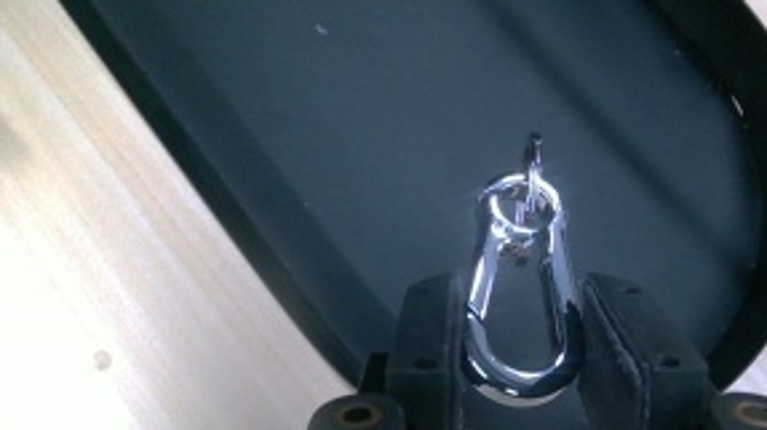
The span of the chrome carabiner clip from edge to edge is 0.02 meters.
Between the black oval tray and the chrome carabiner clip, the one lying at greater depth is the black oval tray.
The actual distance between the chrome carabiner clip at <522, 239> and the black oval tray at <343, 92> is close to 0.11 meters.
